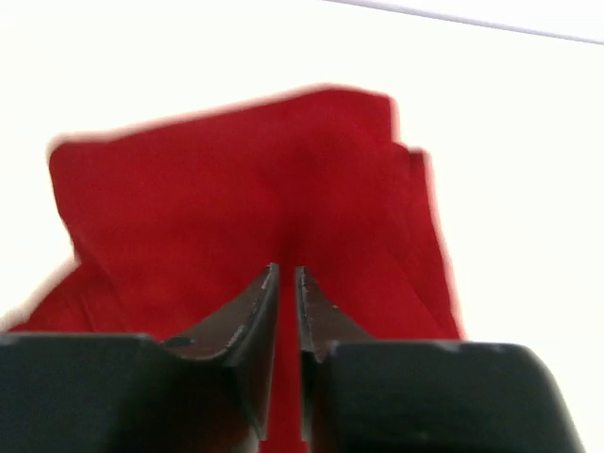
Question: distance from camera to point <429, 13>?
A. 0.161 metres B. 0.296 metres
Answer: B

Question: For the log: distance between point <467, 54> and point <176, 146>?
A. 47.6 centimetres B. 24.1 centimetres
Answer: B

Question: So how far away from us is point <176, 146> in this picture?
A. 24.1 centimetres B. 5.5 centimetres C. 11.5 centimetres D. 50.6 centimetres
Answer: A

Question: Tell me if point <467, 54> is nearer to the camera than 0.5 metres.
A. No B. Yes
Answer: B

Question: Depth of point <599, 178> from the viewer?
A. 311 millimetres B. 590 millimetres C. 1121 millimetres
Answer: A

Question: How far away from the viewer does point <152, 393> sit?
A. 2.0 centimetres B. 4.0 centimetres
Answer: B

